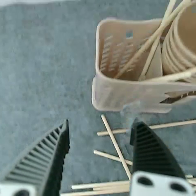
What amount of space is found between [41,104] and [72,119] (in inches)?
2.22

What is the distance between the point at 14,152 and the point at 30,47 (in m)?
0.170

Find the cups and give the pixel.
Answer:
[193,44]

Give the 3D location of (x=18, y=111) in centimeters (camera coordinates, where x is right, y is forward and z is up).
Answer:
(-12.5, 28.4, -2.2)

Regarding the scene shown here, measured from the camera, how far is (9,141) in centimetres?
27.8

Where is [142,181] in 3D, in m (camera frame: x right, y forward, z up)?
(0.018, 0.077, -0.034)

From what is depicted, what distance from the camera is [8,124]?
28.0 cm

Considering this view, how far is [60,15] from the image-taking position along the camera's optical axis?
1.008 ft

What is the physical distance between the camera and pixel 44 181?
0.078 meters

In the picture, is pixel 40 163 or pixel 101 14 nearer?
pixel 40 163

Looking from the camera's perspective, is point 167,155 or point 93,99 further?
point 93,99

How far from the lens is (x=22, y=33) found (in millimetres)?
298

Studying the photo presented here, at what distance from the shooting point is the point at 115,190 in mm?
293

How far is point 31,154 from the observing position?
9.3cm

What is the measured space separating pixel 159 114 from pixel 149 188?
0.828ft

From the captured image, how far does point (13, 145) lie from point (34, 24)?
19.7 cm

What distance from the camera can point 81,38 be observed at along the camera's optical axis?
310mm

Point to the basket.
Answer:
(132, 96)
